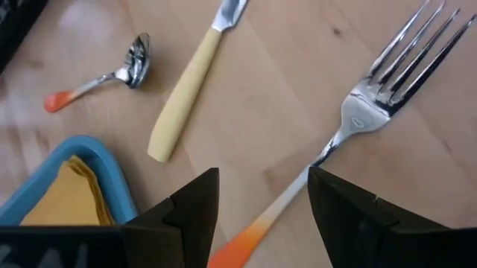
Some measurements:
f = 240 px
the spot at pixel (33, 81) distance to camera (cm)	30.0
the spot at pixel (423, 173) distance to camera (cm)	11.5
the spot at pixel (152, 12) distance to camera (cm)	20.6
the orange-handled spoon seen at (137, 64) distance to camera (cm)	19.2
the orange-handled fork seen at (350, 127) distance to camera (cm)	13.0
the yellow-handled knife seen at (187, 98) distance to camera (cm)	17.9
